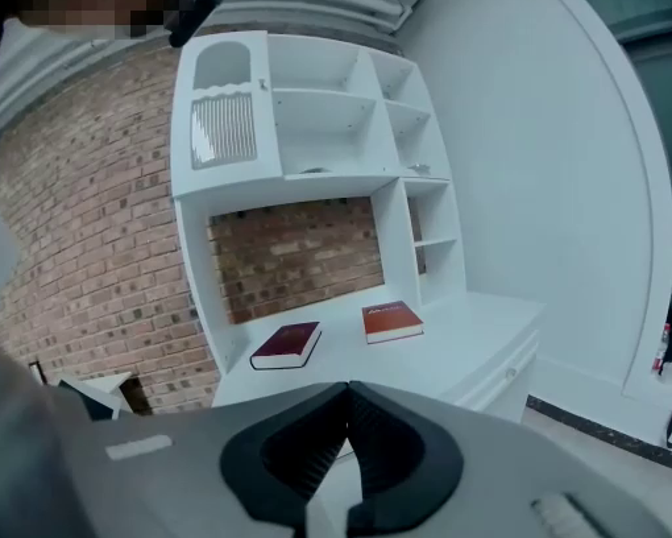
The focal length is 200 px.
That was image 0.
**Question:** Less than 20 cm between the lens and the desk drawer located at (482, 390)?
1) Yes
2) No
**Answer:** 2

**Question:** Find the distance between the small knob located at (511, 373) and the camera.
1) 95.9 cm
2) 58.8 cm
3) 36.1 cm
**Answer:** 3

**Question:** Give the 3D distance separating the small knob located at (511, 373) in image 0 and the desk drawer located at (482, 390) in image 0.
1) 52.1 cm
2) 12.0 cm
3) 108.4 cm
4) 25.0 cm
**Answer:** 2

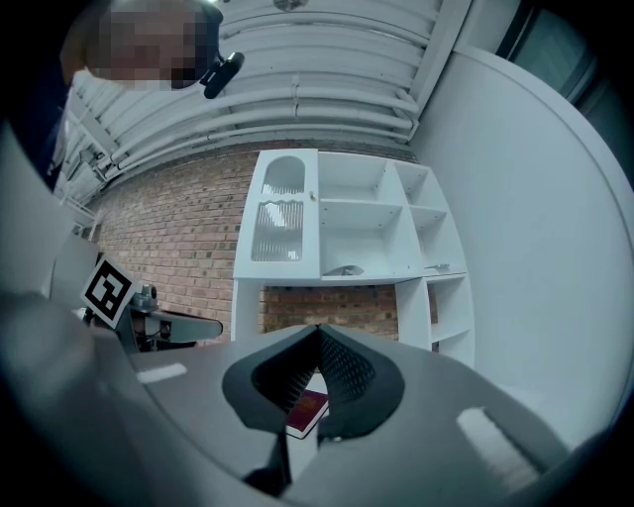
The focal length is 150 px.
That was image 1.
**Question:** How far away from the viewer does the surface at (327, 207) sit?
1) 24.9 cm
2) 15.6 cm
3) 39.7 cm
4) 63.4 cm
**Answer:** 4

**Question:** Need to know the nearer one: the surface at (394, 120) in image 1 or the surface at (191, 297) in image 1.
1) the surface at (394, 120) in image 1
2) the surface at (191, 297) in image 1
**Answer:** 2

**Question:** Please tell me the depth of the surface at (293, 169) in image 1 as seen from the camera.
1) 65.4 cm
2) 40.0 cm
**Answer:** 1

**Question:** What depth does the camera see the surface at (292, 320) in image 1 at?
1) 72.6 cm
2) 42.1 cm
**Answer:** 1

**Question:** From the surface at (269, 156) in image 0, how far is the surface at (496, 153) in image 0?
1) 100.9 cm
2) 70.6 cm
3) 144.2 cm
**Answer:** 1

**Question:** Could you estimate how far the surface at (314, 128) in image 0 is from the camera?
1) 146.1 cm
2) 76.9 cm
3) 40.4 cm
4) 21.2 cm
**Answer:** 2

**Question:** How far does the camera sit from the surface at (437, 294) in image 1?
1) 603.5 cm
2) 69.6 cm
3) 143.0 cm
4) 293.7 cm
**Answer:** 2

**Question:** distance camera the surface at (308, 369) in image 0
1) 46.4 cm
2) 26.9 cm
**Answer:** 1

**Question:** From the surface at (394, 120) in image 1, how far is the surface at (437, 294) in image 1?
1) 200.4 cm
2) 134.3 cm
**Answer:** 2

